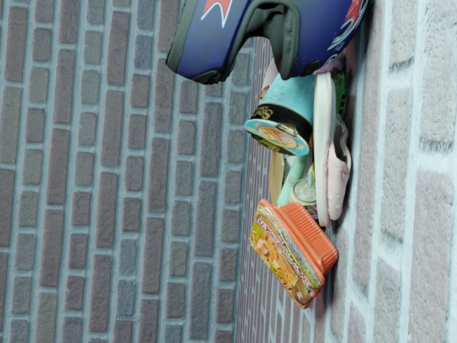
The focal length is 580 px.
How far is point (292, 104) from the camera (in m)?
1.023
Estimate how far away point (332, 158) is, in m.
0.857
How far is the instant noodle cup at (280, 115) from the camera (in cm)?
94.8
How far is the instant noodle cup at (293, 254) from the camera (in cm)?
96.1
